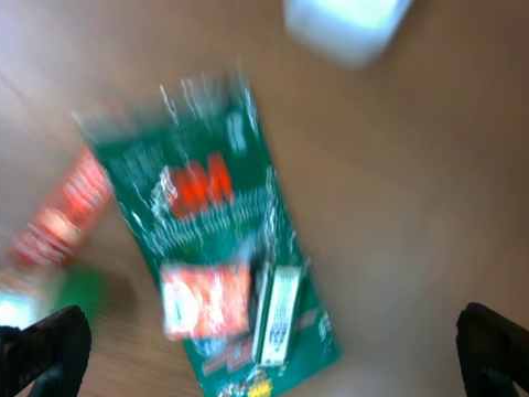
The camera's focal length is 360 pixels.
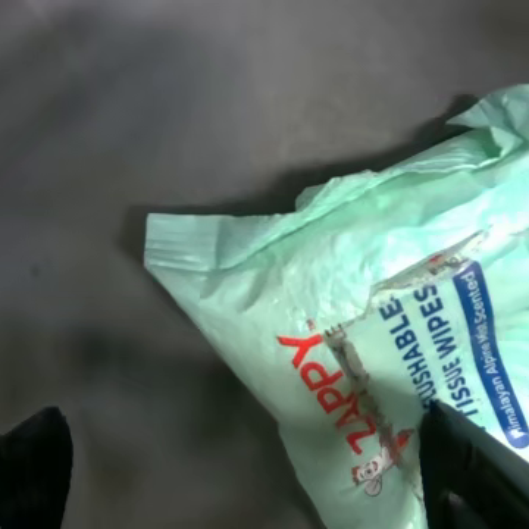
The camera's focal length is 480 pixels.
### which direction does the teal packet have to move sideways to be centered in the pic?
left

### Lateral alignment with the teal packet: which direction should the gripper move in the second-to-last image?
left

